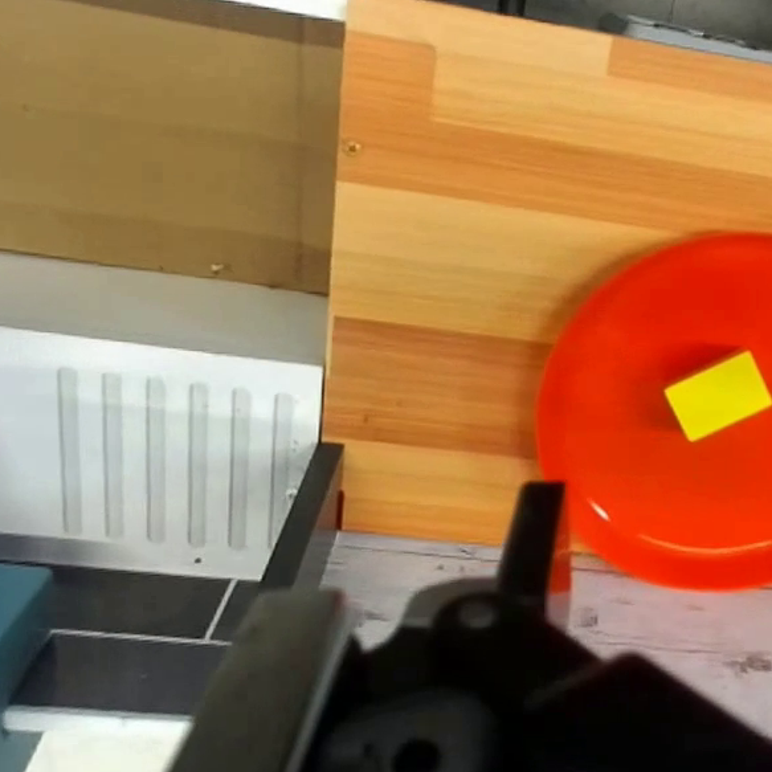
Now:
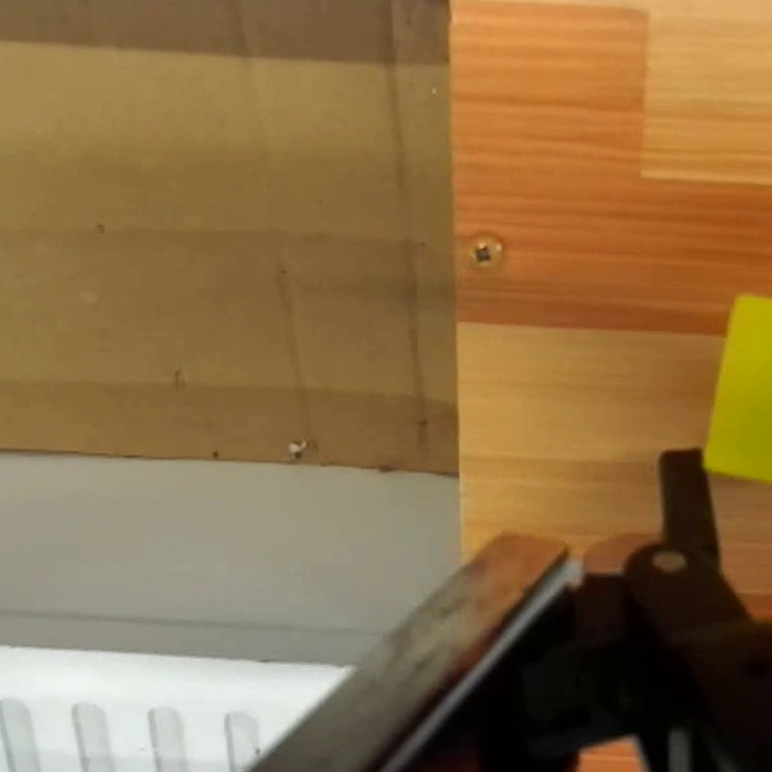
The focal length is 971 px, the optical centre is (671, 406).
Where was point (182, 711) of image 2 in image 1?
[166, 380]
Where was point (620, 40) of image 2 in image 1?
[423, 57]
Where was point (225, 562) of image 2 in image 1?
[182, 314]
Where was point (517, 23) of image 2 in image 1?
[375, 44]
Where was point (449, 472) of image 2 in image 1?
[312, 289]
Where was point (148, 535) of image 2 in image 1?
[131, 299]
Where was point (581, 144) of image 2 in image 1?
[402, 102]
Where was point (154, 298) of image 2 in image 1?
[135, 162]
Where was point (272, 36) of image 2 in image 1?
[229, 19]
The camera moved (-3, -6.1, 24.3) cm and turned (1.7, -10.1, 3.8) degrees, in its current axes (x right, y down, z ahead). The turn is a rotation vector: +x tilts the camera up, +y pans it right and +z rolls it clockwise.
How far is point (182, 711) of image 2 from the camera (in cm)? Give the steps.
Match in image 1: (166, 380)
Lens distortion: small
Without the rotation = (166, 380) rotated by (-1.7, 10.1, -3.8) degrees = (367, 435)
Parallax in y = 435 - 711 = -276 px
Pixels from centre = 435 - 406 = 29 px
Depth = (focal length · move down - pixels from centre · move ahead) / parallax = (971 · (-6.1) - 29 · 24.3) / (-276) = (-5923.1 - 704.7) / (-276) = -6627.8 / (-276) = 24.0 cm
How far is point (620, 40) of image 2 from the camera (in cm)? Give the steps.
Match in image 1: (423, 57)
Lens distortion: small
Without the rotation = (423, 57) rotated by (-1.7, 10.1, -3.8) degrees = (580, 110)
Parallax in y = 110 - 40 = 70 px
Pixels from centre = 110 - 406 = -296 px
Depth = (focal length · move down - pixels from centre · move ahead) / parallax = (971 · (-6.1) - (-296) · 24.3) / 70 = (-5923.1 - (-7192.8)) / 70 = 1269.7 / 70 = 18.1 cm
